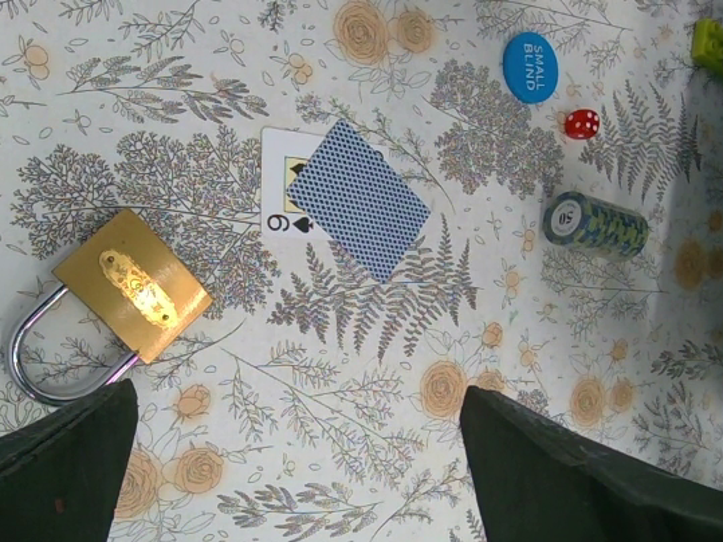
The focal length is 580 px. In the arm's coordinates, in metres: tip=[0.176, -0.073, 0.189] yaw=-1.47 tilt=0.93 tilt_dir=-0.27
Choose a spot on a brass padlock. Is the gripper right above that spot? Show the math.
Brass padlock: at (126, 274)
Spot straight below the gripper: (165, 355)
Gap right in the image ≈ -0.020 m
Gap up in the image ≈ 0.041 m
Image right, in the arm's axes = (cos(yaw), sin(yaw)) = (cos(-1.47), sin(-1.47)) = (0.101, -0.995)
Image up, in the arm's axes = (-sin(yaw), cos(yaw)) = (0.995, 0.101)
Move = gap right × image right + gap up × image up = -0.020 × (0.101, -0.995) + 0.041 × (0.995, 0.101) = (0.039, 0.024) m
New position = tip + move = (0.176, -0.073) + (0.039, 0.024) = (0.215, -0.049) m
Distance to move = √(0.039² + 0.024²) = 0.046 m
Lined up (within 0.02 m)? 0.046 ≥ 0.02, so no
